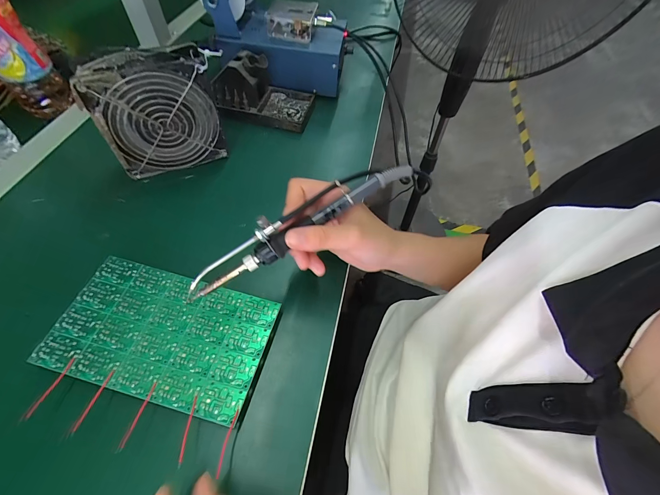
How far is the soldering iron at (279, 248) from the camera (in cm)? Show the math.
Edges: (189, 299), (409, 165)
Physical span parallel to the image plane ≈ 20.5 cm
Span in pixels = √((409 − 189)² + (299 − 165)²) = 258 px
Focal length ≈ 310 px
Distance from the camera = focal length × physical span ÷ span in pixels = 310 × 20.5 ÷ 258 = 24.6 cm
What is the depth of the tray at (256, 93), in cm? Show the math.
Edges: (213, 78), (312, 111)
Physical span parallel to the image plane ≈ 14.5 cm
Span in pixels = √((312 − 213)² + (111 − 78)²) = 104 px
Distance from the camera = focal length × physical span ÷ span in pixels = 310 × 14.5 ÷ 104 = 43.2 cm
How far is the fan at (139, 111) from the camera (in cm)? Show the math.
Edges: (78, 106), (216, 107)
Physical span parallel to the image plane ≈ 15.2 cm
Span in pixels = √((216 − 78)² + (107 − 106)²) = 138 px
Distance from the camera = focal length × physical span ÷ span in pixels = 310 × 15.2 ÷ 138 = 34.1 cm
